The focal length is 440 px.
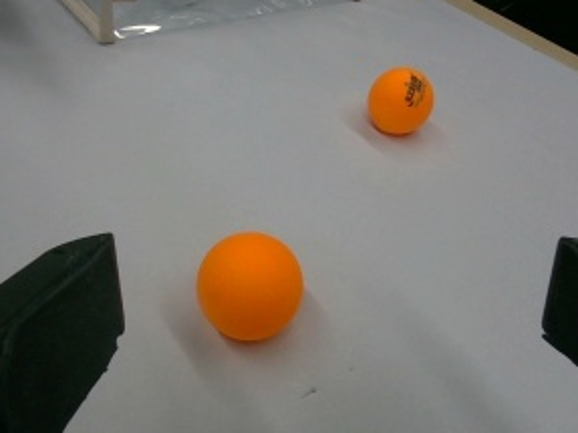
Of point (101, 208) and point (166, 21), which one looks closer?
point (101, 208)

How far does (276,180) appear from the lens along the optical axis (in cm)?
23.4

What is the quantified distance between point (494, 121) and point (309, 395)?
241 mm

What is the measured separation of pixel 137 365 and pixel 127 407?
1.5 cm

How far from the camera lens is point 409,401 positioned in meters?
0.163

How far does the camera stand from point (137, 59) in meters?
0.296

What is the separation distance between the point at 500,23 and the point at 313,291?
1.491ft

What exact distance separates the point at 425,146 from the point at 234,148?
0.120m

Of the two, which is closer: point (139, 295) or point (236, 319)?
point (236, 319)

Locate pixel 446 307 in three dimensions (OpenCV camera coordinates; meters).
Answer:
(0.070, 0.041, 0.194)

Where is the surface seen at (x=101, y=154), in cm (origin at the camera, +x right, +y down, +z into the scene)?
(-9.7, -3.2, 22.9)

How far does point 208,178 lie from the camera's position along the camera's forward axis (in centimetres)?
22.8

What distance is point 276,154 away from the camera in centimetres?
24.9

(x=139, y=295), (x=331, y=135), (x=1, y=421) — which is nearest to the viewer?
(x=1, y=421)

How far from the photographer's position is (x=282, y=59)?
1.058 ft

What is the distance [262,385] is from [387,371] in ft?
0.162

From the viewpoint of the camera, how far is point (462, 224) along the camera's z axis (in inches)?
9.10

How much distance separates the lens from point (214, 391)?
15.6 centimetres

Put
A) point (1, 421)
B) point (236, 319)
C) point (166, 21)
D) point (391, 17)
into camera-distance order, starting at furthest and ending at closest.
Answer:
point (391, 17) > point (166, 21) > point (236, 319) > point (1, 421)

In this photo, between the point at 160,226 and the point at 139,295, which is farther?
the point at 160,226

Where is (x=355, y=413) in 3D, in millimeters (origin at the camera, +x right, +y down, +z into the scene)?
(24, 72, 157)

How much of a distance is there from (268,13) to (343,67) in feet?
0.315

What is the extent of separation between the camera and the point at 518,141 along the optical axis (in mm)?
293
